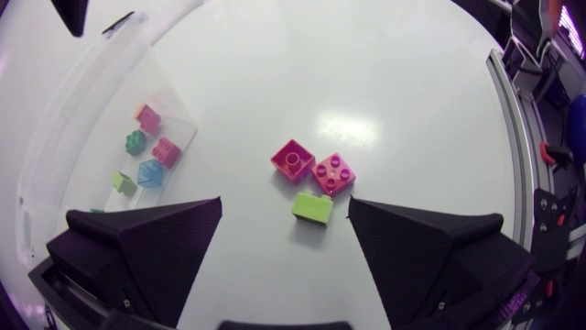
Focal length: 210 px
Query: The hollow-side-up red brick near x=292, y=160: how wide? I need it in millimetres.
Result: Looks like 37 millimetres.
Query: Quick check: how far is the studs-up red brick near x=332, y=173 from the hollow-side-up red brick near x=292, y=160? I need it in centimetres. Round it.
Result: roughly 4 centimetres
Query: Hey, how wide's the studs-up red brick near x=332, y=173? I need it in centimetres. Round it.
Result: Close to 3 centimetres.
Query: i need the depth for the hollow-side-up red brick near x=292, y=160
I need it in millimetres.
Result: Around 209 millimetres.
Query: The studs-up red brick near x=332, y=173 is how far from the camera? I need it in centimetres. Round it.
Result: The camera is 19 centimetres from the studs-up red brick near x=332, y=173.
